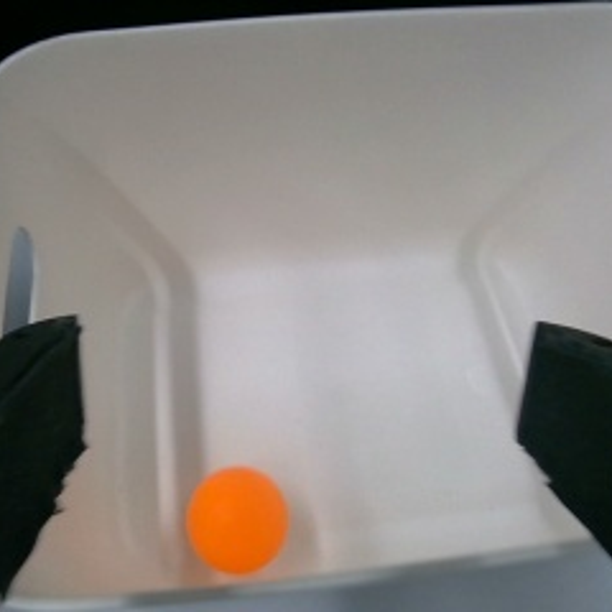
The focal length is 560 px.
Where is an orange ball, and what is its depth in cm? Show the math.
Position in the image: (238, 511)
Edge pixels: (237, 467), (237, 572)
Size in pixels = 572 - 467 = 105 px
Real size ≈ 4.1 cm
Depth = focal length × real size / size in pixels = 560 × 4.1 / 105 = 21.9 cm
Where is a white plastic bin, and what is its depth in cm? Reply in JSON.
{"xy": [312, 195], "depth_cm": 28.3}
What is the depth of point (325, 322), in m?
0.31
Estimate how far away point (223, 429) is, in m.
0.28
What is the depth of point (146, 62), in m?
0.21
